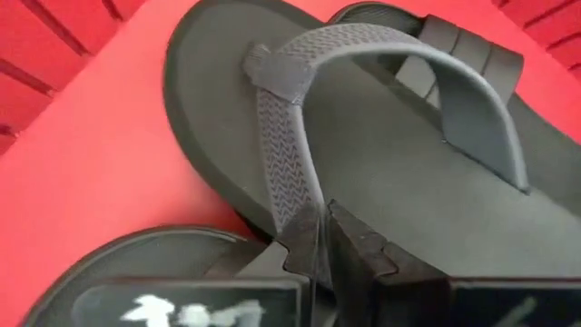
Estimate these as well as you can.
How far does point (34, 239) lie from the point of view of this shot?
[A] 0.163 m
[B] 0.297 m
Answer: A
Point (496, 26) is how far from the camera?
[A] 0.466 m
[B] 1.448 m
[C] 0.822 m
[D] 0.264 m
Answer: D
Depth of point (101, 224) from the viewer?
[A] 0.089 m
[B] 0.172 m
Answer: B
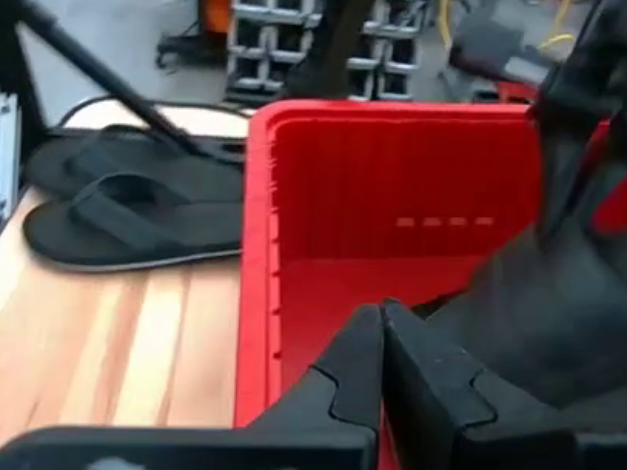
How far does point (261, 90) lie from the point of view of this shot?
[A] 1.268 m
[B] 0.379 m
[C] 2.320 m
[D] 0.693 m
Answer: C
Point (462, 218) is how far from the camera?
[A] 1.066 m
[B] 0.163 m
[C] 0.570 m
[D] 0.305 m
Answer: C
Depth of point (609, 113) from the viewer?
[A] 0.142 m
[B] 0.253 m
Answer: B
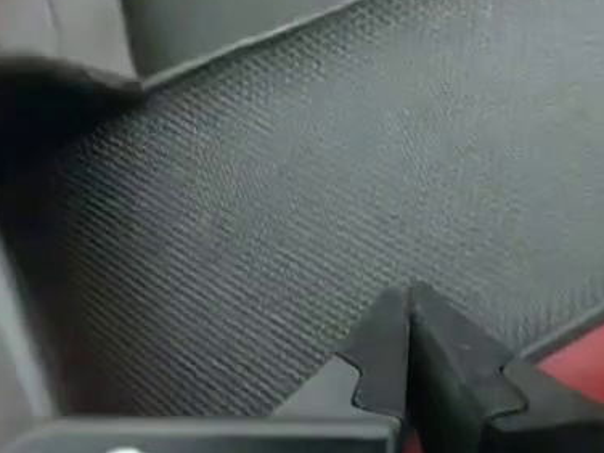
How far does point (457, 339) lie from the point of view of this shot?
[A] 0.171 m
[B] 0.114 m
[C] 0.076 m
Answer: C
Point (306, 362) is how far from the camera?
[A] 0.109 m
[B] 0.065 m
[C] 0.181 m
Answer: A
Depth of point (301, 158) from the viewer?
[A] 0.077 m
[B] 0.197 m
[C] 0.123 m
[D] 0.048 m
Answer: C
